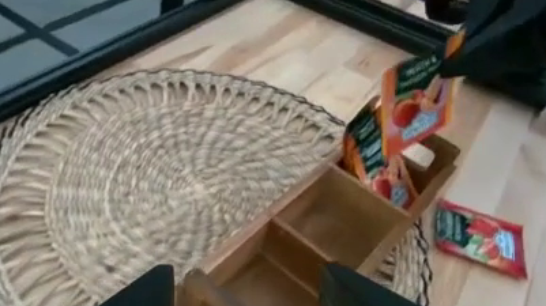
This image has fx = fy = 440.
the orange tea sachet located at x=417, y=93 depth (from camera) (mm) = 305
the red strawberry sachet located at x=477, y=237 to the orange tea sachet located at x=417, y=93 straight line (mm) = 153
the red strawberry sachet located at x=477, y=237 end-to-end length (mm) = 76
